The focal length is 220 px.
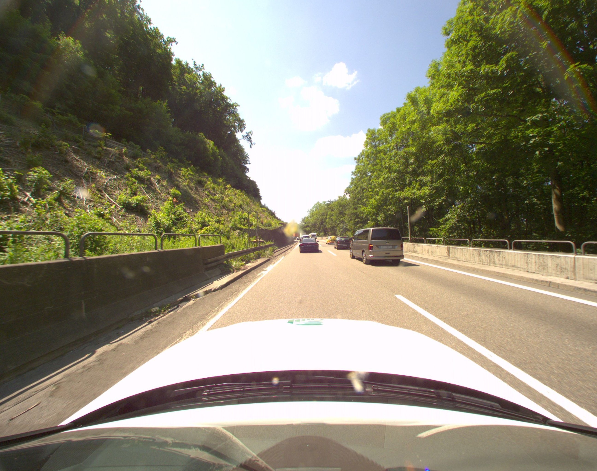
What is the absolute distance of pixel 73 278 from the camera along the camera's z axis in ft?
10.6

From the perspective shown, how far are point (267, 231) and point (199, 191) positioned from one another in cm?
1006

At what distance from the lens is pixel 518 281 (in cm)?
724

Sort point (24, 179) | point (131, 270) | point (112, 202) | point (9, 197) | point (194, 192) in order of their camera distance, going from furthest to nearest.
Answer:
point (194, 192) > point (112, 202) > point (24, 179) > point (9, 197) > point (131, 270)

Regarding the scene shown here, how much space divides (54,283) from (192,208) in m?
21.4

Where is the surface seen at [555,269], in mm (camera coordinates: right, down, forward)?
(7902, 1105, 6984)

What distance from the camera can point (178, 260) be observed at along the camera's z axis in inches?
233

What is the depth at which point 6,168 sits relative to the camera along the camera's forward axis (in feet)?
38.0

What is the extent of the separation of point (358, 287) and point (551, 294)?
15.4ft

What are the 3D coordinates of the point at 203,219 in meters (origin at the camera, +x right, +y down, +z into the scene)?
(-8.69, -1.25, 19.49)

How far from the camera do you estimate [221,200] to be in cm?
2938

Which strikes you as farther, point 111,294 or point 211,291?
point 211,291

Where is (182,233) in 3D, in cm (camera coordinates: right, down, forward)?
(-753, -3, 1398)

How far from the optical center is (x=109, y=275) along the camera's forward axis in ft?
12.8

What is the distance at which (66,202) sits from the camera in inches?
451

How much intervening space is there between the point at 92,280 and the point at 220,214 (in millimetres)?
23331

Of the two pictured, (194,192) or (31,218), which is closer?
(31,218)

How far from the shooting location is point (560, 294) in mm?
5630

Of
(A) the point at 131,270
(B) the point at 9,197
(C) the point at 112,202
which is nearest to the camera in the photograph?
(A) the point at 131,270

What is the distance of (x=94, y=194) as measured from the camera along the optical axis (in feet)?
45.9

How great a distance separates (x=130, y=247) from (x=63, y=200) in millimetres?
6137

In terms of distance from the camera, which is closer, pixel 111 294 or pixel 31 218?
pixel 111 294

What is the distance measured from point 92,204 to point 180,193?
33.7 ft
